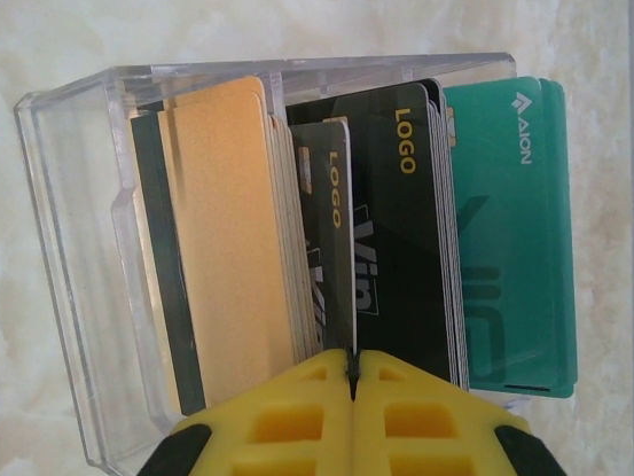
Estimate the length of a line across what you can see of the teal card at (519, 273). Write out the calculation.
Real size ≈ 8.8 cm
Edges: (503, 80), (529, 394)
Size in pixels = sqrt((529 - 503)^2 + (394 - 80)^2) = 315 px
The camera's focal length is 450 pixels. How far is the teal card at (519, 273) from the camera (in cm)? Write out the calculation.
Distance = focal length * real size / size in pixels = 450 * 8.8 / 315 = 12.6 cm
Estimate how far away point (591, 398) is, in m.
0.27
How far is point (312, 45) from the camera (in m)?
0.16
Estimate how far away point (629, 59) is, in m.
0.29
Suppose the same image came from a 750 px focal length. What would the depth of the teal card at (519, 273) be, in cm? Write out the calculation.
Distance = focal length * real size / size in pixels = 750 * 8.8 / 315 = 21.0 cm
